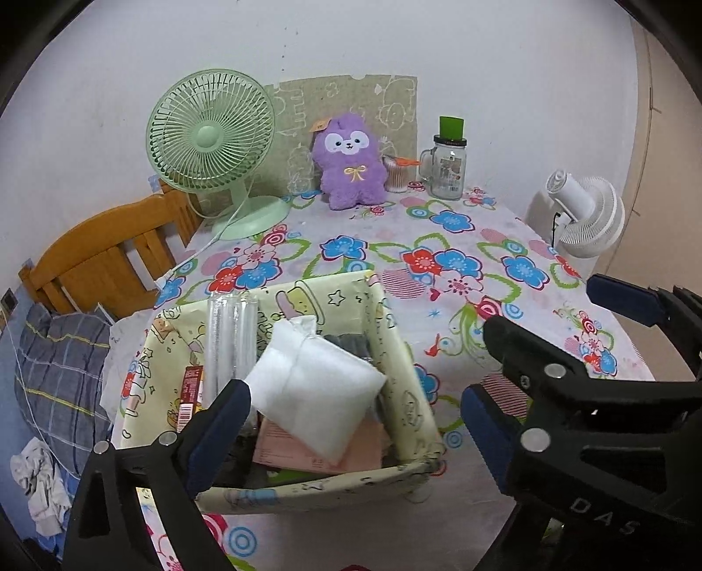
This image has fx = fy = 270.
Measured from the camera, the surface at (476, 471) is 0.18 meters away.
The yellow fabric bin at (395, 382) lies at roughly 0.16 meters from the camera.
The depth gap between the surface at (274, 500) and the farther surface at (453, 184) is 0.42 meters.
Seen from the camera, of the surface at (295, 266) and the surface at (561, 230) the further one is the surface at (561, 230).
